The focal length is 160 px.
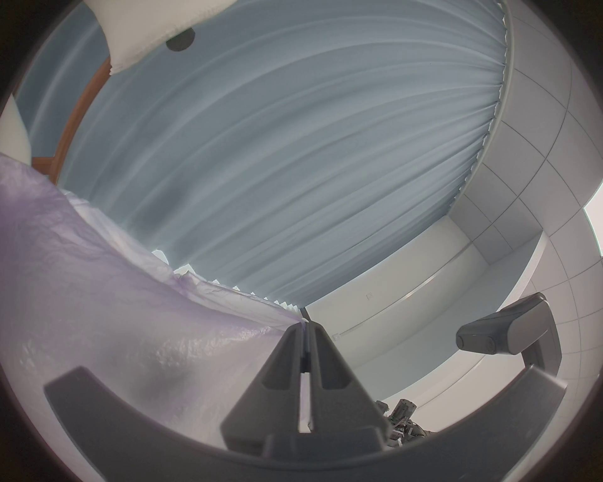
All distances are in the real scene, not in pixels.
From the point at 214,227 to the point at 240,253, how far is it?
0.209 m

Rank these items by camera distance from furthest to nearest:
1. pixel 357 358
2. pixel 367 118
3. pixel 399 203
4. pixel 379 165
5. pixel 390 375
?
pixel 357 358 → pixel 390 375 → pixel 399 203 → pixel 379 165 → pixel 367 118

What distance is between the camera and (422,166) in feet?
2.677

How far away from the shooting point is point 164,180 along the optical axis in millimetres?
396

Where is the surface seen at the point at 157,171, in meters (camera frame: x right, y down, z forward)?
(-0.403, -0.196, 0.340)

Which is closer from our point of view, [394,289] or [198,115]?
[198,115]

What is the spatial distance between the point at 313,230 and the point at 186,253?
640mm

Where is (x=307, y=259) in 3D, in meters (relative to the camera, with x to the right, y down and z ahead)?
(0.040, 0.123, 1.122)

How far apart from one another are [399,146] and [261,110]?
64.9cm

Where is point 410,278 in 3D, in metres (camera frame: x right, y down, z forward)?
(1.410, 0.485, 1.848)

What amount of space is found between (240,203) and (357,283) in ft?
6.223

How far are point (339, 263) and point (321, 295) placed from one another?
2.730ft

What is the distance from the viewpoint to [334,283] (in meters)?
1.853

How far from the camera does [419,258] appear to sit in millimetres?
1877

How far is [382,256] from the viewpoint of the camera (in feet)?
6.177

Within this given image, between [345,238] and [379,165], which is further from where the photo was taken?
[345,238]

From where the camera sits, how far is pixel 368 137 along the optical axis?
0.556m

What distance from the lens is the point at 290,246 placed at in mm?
926

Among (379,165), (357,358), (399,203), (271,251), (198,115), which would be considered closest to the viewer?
(198,115)

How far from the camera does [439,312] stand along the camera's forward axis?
1.567m

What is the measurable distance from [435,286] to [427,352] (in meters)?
0.832

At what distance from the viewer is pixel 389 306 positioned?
1827 millimetres

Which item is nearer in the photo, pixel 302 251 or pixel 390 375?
pixel 302 251
